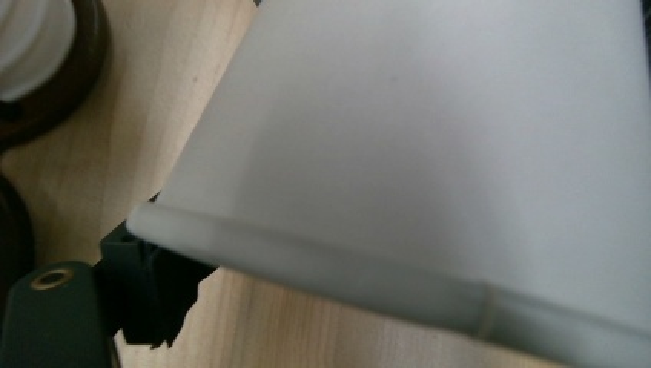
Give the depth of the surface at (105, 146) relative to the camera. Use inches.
The depth is 6 in.

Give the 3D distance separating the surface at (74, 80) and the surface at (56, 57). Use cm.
They're about 1 cm apart.

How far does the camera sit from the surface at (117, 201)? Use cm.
That's 14 cm.

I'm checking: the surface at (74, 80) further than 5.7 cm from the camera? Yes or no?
Yes.

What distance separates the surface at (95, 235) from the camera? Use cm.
The camera is 14 cm from the surface at (95, 235).

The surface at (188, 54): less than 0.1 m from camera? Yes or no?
No.

